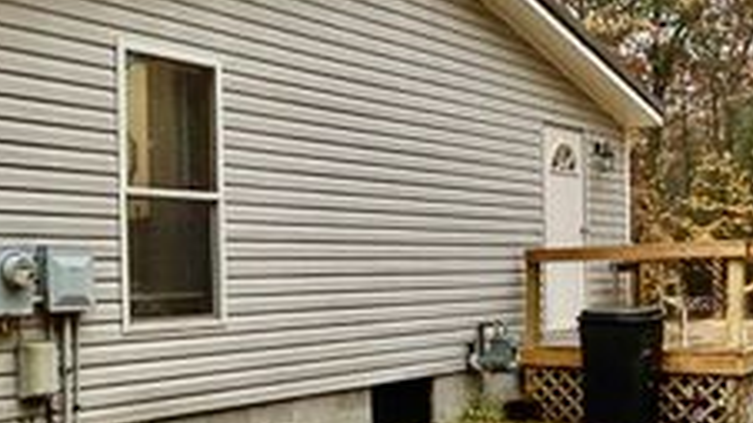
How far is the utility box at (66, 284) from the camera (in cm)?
502.0
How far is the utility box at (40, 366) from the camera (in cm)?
495.7
